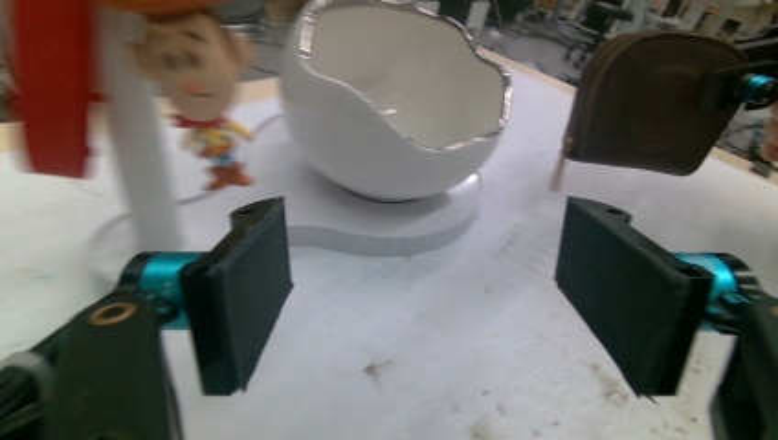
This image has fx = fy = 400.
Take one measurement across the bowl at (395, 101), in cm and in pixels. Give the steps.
Physical size ≈ 13.2 cm
Edge pixels: (283, 100), (509, 100)
Size in the image = 509 - 283 = 226 px
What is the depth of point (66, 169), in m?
0.133
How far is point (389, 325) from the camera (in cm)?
19.9
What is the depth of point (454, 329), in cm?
20.5
